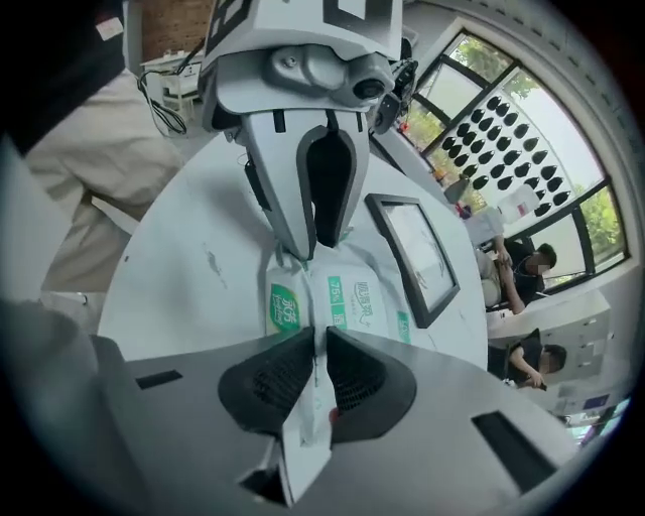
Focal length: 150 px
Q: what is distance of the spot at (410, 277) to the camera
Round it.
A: 19 cm
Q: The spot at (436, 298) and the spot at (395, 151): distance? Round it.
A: 257 cm
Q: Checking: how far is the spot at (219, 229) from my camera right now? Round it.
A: 13 cm
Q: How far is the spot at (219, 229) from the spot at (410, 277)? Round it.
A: 23 cm
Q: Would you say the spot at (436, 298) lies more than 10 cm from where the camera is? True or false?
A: True
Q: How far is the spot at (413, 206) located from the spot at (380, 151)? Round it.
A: 256 cm
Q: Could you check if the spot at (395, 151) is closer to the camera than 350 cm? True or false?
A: True
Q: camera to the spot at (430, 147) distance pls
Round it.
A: 173 cm
